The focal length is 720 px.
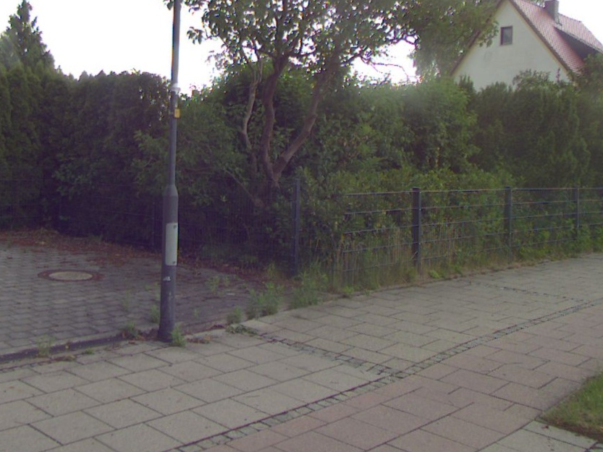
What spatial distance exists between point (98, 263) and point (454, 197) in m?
5.65

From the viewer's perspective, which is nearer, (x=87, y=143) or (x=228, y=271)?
(x=228, y=271)

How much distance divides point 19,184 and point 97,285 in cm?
500

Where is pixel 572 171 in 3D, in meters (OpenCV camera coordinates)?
(4.56, -0.94, 13.64)

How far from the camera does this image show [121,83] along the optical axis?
10.8 m

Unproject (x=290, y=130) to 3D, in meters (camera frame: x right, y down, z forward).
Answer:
(-0.16, -1.15, 9.10)

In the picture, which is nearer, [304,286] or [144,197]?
[304,286]

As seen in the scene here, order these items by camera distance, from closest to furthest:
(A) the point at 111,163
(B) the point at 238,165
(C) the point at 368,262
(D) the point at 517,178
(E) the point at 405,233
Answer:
(C) the point at 368,262 < (B) the point at 238,165 < (E) the point at 405,233 < (A) the point at 111,163 < (D) the point at 517,178

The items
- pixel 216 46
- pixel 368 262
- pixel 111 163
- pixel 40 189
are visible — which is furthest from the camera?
pixel 40 189

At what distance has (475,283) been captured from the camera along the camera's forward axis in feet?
29.9

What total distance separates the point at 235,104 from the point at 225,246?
6.84 ft

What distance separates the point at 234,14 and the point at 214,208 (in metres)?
3.92

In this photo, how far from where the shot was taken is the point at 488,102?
1417 centimetres

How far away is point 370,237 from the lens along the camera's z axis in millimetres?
8713

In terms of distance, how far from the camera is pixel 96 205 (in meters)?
11.2

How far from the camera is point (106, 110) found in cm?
1116

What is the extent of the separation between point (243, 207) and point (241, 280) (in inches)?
97.0

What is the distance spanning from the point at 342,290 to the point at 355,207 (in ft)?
5.25

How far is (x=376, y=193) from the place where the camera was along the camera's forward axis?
30.4 feet

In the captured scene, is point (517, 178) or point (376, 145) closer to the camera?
point (376, 145)

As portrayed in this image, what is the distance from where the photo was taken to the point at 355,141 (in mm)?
10113

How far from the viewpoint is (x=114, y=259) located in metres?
8.92

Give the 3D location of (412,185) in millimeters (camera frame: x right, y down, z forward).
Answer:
(1455, -545, 10289)
